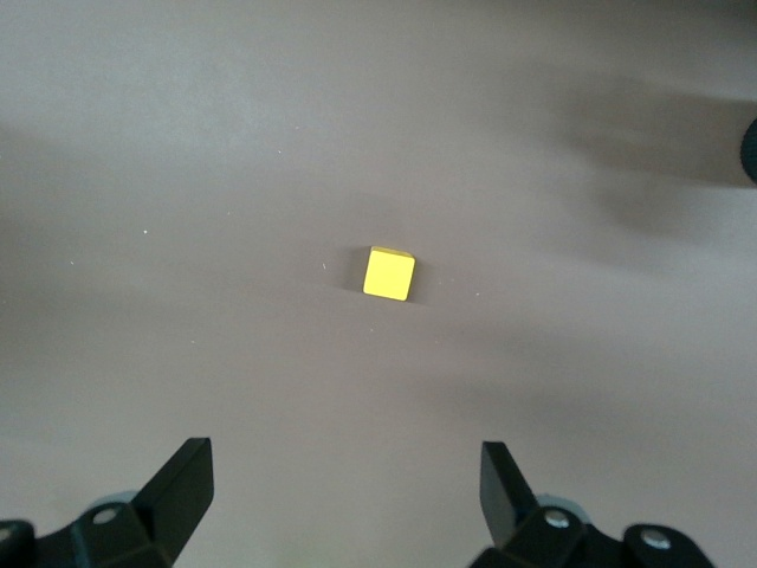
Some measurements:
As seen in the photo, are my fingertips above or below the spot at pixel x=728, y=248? below
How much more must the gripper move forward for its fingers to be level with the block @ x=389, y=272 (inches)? about 13.9 in
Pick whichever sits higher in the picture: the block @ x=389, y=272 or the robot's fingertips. the block @ x=389, y=272
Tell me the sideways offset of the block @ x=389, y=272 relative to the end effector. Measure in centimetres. right: 2.3 cm
